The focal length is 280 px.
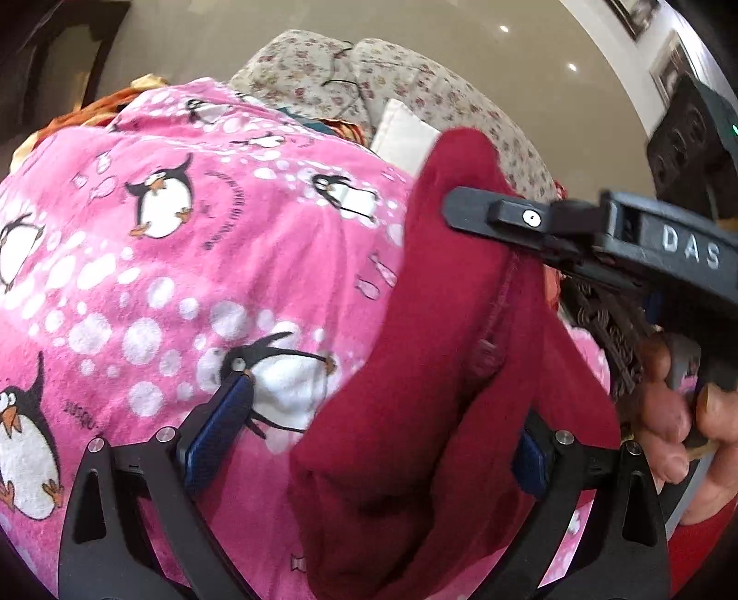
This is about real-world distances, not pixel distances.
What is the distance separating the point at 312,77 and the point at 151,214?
678mm

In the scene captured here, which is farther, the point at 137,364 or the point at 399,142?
the point at 399,142

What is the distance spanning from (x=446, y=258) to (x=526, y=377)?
0.184ft

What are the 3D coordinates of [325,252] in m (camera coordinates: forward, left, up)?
(0.138, 0.020, 0.024)

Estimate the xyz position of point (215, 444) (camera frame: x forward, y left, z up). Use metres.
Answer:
(0.074, 0.049, -0.047)

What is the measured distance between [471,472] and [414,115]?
76.9 cm

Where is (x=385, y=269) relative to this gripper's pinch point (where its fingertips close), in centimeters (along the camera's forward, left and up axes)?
(2.4, -1.1, 5.2)

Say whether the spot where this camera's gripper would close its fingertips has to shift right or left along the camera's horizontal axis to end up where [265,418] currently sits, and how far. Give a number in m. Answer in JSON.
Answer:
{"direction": "left", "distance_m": 0.041}

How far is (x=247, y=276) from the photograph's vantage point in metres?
0.116

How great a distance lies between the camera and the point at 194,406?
8.9cm

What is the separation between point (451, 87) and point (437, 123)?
0.439ft

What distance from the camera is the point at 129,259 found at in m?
0.096

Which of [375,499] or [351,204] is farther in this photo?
[351,204]

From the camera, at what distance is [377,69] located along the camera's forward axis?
568mm

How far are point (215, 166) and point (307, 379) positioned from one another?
0.124m

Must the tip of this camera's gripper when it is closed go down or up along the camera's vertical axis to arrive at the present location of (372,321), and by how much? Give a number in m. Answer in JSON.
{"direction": "up", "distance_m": 0.025}

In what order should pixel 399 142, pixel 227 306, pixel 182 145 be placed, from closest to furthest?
1. pixel 227 306
2. pixel 182 145
3. pixel 399 142

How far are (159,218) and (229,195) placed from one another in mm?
38

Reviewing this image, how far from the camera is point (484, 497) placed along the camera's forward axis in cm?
7.7

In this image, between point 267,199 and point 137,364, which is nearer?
point 137,364

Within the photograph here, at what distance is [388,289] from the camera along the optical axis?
148 millimetres

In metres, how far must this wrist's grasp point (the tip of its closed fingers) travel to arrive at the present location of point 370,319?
0.027

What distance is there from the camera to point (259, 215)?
5.05 inches

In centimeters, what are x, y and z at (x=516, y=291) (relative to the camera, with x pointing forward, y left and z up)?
(10.0, -6.0, 0.4)

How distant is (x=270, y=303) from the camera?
0.118 m

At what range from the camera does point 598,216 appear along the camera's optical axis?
55 millimetres

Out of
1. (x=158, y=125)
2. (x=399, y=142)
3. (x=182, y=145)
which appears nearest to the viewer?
(x=182, y=145)
